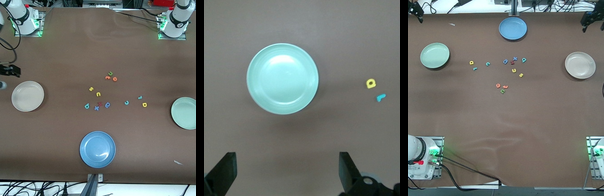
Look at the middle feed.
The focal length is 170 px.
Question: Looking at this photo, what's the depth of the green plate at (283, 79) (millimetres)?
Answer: 502 mm.

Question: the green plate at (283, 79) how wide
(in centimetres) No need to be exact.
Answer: 20 cm.

